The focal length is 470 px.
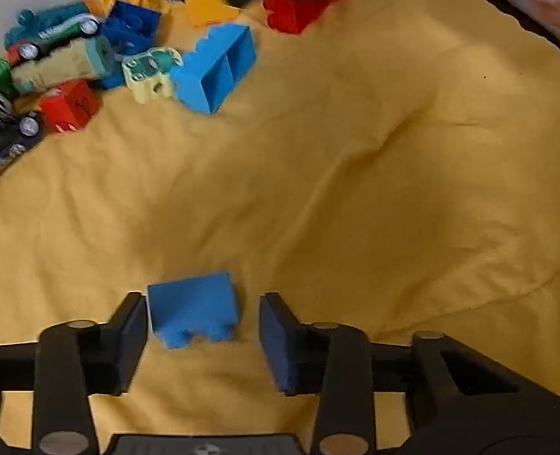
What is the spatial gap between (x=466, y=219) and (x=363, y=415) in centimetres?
15.7

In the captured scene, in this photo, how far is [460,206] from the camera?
21.2cm

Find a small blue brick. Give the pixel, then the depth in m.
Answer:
(194, 309), 0.168 m

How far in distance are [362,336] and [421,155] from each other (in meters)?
0.15

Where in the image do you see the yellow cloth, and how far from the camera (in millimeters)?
(329, 191), 213 millimeters

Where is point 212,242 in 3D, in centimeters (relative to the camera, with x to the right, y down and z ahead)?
(-2.8, 0.6, 19.8)

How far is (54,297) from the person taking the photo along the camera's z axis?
18.0 cm

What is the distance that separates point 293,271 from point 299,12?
16.2cm

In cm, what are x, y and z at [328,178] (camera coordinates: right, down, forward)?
(2.3, -2.2, 21.6)

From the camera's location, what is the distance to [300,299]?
7.31 inches

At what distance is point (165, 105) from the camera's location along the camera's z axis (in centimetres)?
23.8

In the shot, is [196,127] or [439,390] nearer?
[439,390]

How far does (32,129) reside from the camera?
211mm

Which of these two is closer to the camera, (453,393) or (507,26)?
(453,393)

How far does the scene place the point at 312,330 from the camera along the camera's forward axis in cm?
10.9

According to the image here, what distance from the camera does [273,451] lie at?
0.06 meters

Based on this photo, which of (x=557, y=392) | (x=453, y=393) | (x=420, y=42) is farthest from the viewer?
(x=420, y=42)

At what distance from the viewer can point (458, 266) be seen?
7.67 inches

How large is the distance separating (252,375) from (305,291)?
0.131ft
